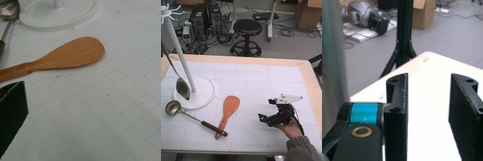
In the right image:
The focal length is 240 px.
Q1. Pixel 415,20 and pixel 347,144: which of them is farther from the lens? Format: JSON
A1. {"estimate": "pixel 415,20"}

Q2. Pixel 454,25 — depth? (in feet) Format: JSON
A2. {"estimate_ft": 10.0}

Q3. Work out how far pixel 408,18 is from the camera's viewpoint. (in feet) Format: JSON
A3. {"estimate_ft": 5.3}

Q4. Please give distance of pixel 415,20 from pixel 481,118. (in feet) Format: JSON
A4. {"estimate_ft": 9.4}

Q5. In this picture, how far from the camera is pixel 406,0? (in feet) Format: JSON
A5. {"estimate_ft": 5.0}

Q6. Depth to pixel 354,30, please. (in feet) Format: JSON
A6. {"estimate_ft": 8.6}

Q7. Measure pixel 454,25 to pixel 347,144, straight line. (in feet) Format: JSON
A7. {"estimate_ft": 10.3}

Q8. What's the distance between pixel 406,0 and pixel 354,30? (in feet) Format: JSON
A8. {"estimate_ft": 4.0}

